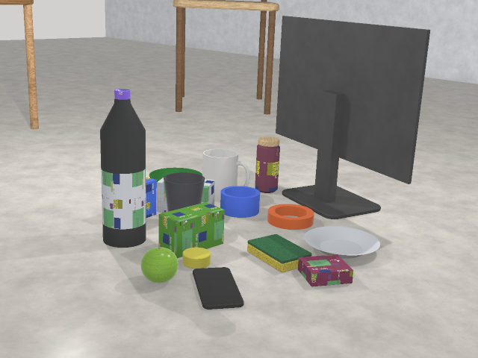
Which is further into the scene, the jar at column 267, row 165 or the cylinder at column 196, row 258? The jar.
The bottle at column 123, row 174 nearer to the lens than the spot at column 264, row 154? Yep.
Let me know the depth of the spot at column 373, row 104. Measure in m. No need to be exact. Approx. 1.4 m.
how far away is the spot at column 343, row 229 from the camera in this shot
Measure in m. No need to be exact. Approx. 1.3 m.
